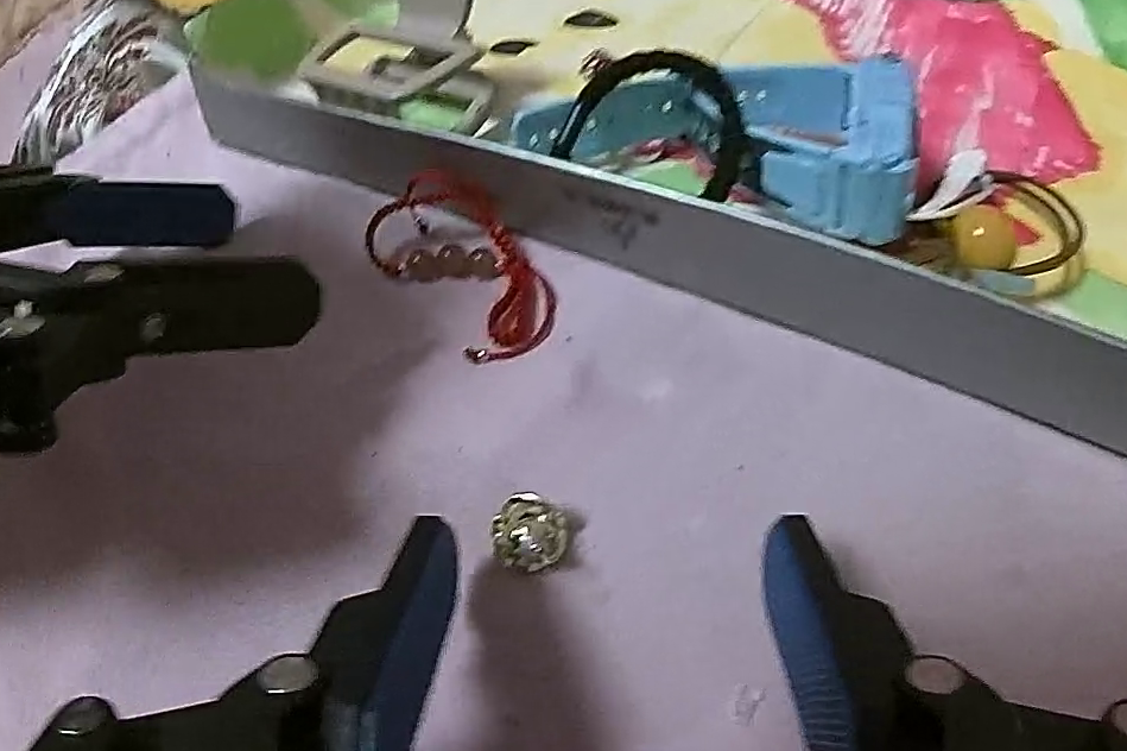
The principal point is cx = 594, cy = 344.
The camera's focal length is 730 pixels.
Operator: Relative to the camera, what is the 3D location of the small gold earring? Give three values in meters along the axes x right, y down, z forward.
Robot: [-0.013, 0.034, 0.132]
